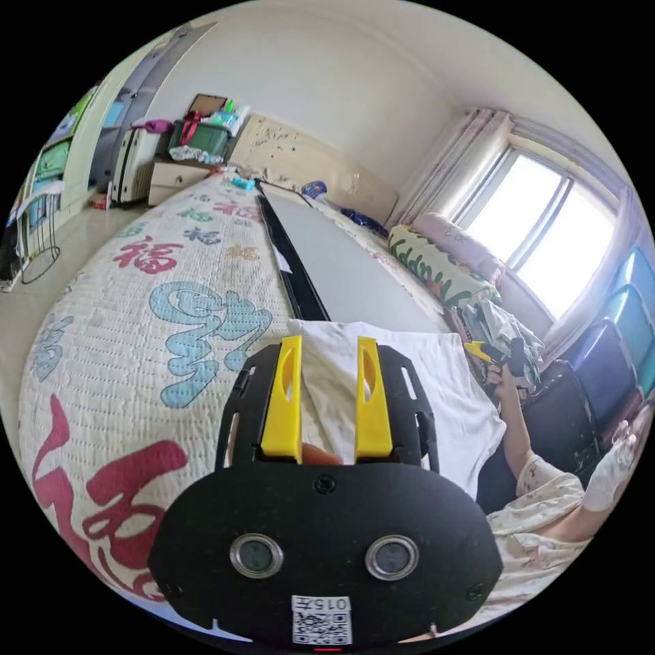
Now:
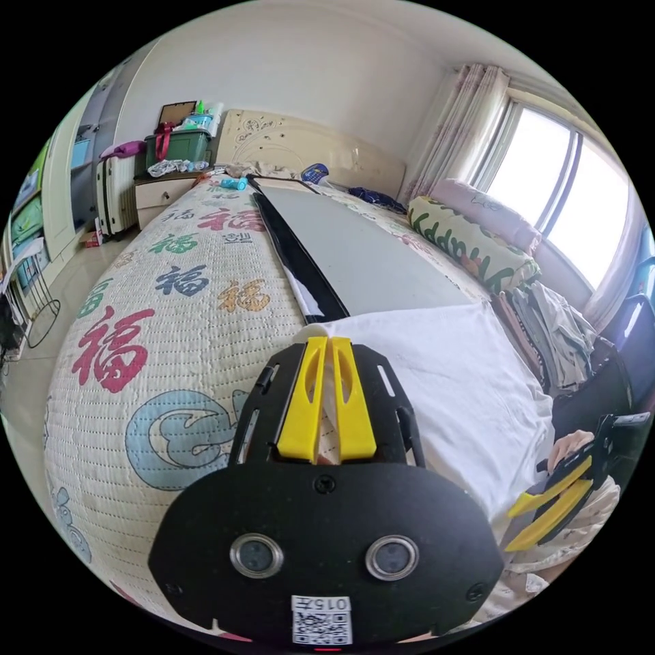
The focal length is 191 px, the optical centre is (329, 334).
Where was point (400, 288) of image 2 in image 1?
[353, 277]
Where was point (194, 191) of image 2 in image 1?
[208, 181]
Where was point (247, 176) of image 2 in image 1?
[255, 179]
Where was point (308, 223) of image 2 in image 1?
[296, 225]
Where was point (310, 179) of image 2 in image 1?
[308, 194]
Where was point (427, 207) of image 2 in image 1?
[405, 234]
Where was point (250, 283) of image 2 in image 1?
[248, 248]
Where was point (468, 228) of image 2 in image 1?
[437, 256]
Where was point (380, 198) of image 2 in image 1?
[368, 222]
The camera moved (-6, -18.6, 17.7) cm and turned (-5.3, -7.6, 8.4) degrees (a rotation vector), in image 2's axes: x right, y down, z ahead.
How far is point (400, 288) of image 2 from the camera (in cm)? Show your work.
Same point in image 1: (353, 277)
Lens distortion: small
With the camera's turn undone = (353, 277) rotated by (5.3, 7.6, -8.4) degrees = (370, 251)
Disparity in y = 251 − 288 = -37 px
Pixels from centre = 251 − 334 = -83 px
Depth = (focal length × move down − pixels from centre × move ahead) ÷ disparity = (191 × (-18.6) − (-83) × 17.7) ÷ (-37) = (-3552.6 − (-1469.1)) ÷ (-37) = -2083.5 ÷ (-37) = 56.3 cm
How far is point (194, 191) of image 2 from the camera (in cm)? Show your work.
Same point in image 1: (208, 181)
Lens distortion: too large to triangulate
Depth ≈ 91.0 cm
